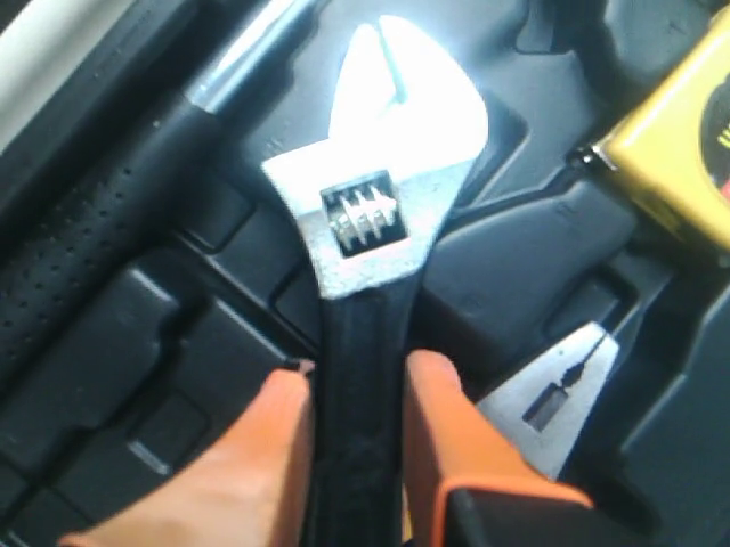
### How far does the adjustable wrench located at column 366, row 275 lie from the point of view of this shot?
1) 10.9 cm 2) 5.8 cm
1

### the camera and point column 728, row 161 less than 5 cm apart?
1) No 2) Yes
1

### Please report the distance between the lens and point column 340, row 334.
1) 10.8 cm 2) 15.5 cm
1

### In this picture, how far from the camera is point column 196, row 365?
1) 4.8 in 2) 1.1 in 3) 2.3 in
1

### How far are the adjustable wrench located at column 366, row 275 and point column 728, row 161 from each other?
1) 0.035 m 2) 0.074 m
2

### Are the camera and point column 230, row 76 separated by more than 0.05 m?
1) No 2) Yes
2

